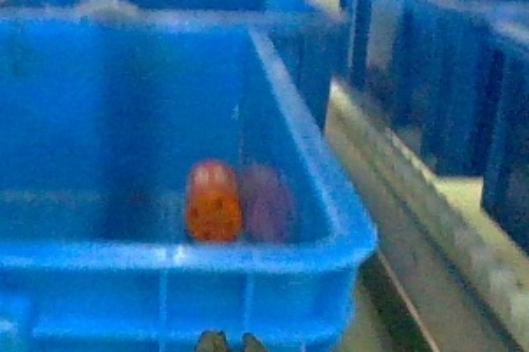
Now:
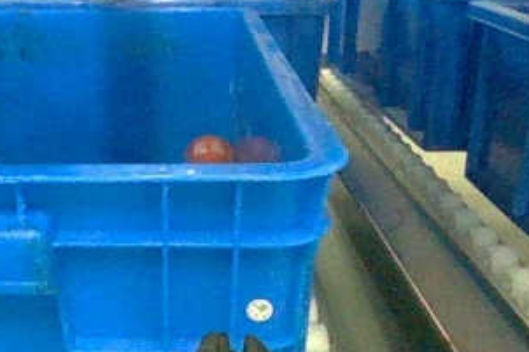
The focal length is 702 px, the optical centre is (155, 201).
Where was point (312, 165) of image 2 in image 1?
[336, 250]
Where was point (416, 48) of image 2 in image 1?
[430, 69]
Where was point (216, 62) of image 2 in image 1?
[221, 83]
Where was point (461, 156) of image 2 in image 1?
[477, 185]
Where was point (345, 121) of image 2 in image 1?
[353, 141]
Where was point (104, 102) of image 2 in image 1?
[101, 122]
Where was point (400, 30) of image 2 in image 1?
[413, 49]
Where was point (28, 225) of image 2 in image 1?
[3, 313]
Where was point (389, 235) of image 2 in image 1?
[403, 278]
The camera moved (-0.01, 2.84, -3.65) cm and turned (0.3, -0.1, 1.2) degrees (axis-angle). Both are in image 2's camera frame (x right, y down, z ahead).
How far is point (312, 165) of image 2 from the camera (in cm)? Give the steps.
Same point in image 1: (336, 250)
Lens distortion: small
With the camera's turn undone = (336, 250) rotated by (-0.3, 0.1, -1.2) degrees = (338, 250)
Disparity in y = 250 - 165 = 85 px
Pixels from centre = 250 - 201 = 49 px
Depth = (focal length * move down - pixels from centre * move ahead) / disparity = (702 * 2.84 - 49 * (-3.65)) / 85 = (1993.68 - (-178.85)) / 85 = 2172.53 / 85 = 25.6 cm
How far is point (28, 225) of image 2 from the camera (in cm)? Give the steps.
Same point in image 1: (3, 313)
Lens distortion: small
With the camera's turn undone = (3, 313) rotated by (-0.3, 0.1, -1.2) degrees = (7, 320)
Disparity in y = 320 - 225 = 95 px
Pixels from centre = 320 - 201 = 119 px
Depth = (focal length * move down - pixels from centre * move ahead) / disparity = (702 * 2.84 - 119 * (-3.65)) / 95 = (1993.68 - (-434.35)) / 95 = 2428.03 / 95 = 25.6 cm
